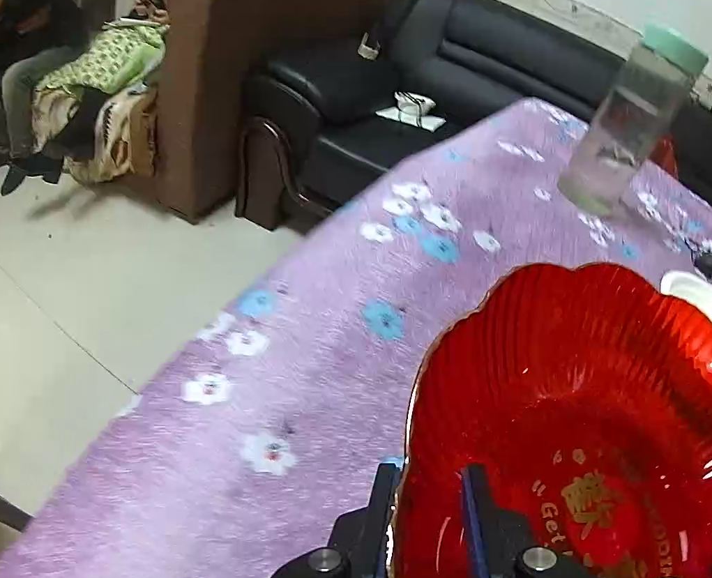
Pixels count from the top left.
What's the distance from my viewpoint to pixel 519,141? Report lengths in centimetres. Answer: approximately 44.5 centimetres
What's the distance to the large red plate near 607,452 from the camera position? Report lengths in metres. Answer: approximately 0.144 metres
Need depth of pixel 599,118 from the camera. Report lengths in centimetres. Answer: approximately 33.7 centimetres
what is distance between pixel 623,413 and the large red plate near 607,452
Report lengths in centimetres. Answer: approximately 2.1 centimetres
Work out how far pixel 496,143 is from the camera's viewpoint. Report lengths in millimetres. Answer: approximately 417 millimetres
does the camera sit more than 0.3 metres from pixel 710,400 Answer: no
